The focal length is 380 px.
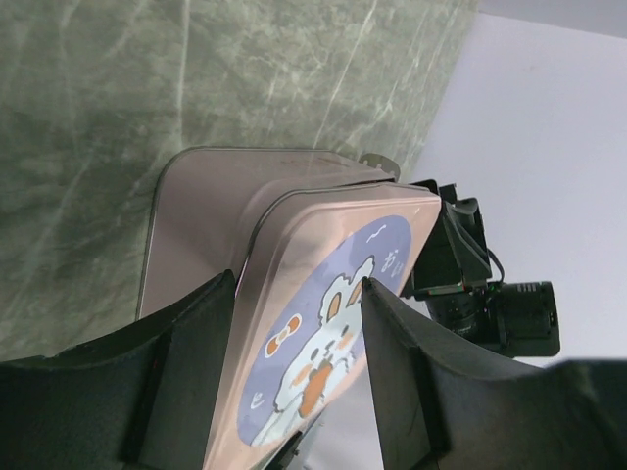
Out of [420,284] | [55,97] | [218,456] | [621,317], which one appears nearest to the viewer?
[55,97]

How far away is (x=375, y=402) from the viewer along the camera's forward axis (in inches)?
4.67

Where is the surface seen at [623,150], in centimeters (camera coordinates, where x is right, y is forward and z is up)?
(45.4, 55.3, 12.7)

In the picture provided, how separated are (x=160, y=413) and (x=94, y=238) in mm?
93

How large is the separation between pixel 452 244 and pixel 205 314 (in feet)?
0.780

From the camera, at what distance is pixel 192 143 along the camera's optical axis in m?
0.172

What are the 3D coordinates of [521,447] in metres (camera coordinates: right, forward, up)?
(0.024, 0.044, -0.024)

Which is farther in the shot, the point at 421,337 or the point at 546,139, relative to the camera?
the point at 546,139

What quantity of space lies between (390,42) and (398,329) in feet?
0.986

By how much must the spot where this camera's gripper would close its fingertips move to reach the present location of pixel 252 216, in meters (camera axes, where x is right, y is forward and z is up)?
(-0.016, -0.009, 0.025)

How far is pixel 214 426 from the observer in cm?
16.6

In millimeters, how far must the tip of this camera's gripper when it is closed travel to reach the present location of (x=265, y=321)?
21

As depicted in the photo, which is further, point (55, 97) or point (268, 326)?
point (268, 326)

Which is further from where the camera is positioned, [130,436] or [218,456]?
[218,456]

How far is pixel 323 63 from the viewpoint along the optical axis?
24.2 centimetres

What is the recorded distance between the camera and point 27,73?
0.106m

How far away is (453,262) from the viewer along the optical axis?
12.35 inches

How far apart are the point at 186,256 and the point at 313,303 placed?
6.3 cm

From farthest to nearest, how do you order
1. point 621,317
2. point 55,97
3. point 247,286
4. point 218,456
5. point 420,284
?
point 621,317 → point 420,284 → point 218,456 → point 247,286 → point 55,97

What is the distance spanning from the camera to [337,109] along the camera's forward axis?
286mm

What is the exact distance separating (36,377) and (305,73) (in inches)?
8.60

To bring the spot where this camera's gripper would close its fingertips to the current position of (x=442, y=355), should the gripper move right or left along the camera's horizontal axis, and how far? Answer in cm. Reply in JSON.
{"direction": "right", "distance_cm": 3.1}

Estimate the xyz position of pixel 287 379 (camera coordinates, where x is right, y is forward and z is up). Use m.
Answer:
(-0.013, 0.207, -0.077)

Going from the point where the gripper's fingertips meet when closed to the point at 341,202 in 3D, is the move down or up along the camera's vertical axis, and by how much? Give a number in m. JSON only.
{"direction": "up", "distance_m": 0.032}

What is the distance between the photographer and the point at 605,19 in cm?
50.5

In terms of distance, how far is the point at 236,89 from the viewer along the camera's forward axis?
183 millimetres

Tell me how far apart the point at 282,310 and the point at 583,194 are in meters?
0.609
